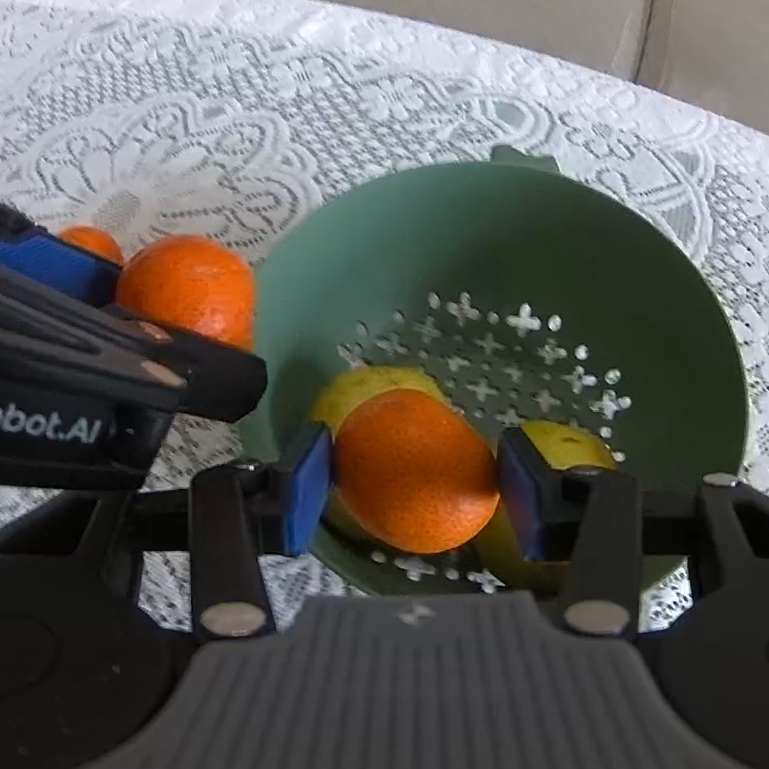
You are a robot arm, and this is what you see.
**If every pixel's x were replaced by width minus x, which side would the green colander land on, right or left?**
Left

**Towing the green colander and the orange seen at (x=414, y=473) away from the lens together, is the orange seen at (x=414, y=473) the trailing one?**
Yes

**Does the green colander fall inside the right half of the frame?**
Yes

**If the photo is cropped starting at the upper edge, would the orange seen at (x=414, y=473) be removed before the green colander?**
No

**For an observer way out past the orange seen at (x=414, y=473) and the green colander, facing the camera, which would be the foreground object, the green colander or the orange seen at (x=414, y=473)?**
The green colander

